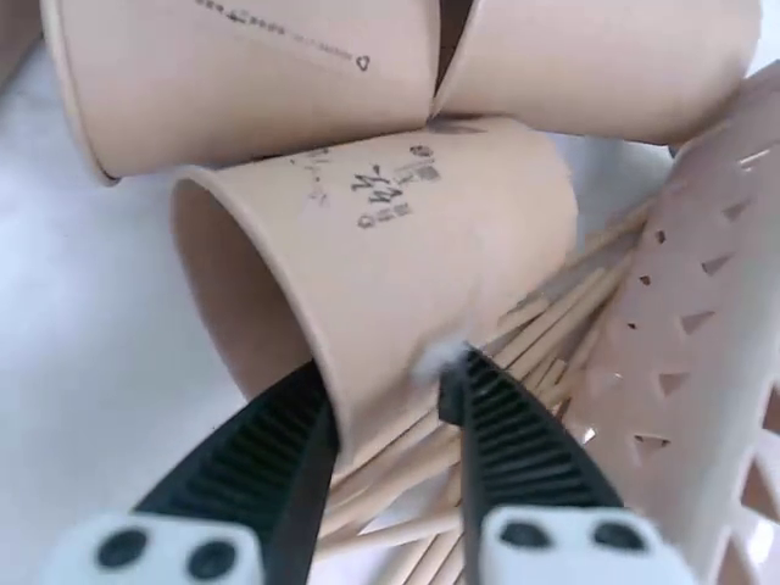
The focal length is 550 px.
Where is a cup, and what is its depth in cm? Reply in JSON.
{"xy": [390, 233], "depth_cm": 11.0}
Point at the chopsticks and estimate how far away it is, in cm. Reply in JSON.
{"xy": [536, 330], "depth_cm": 18.5}
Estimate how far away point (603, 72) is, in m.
0.142
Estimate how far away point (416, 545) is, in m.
0.173
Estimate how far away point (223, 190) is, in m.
0.101
